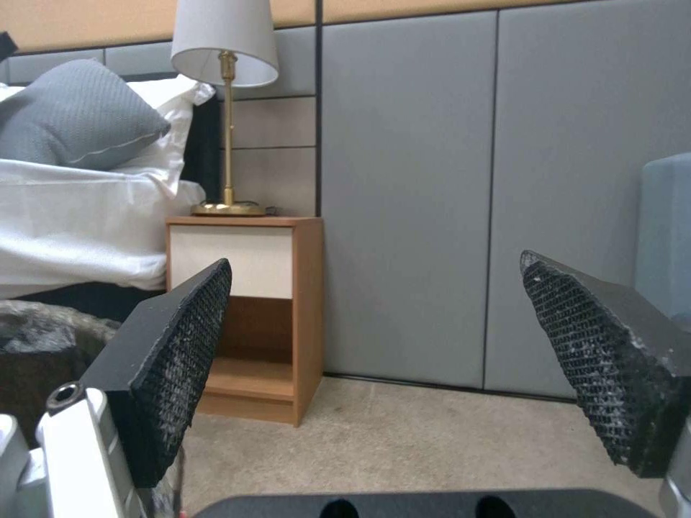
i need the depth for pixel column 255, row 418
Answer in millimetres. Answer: Looks like 988 mm.
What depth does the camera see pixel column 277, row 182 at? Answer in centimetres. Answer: Depth: 122.1 cm.
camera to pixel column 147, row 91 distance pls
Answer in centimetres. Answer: It's about 114.3 cm away.
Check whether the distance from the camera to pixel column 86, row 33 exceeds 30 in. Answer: yes
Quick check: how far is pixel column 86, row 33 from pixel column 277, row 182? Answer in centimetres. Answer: Just about 92.8 cm.
